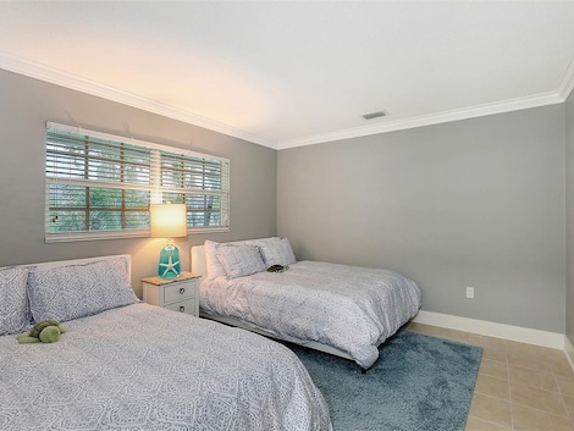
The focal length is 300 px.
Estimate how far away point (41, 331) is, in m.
1.701
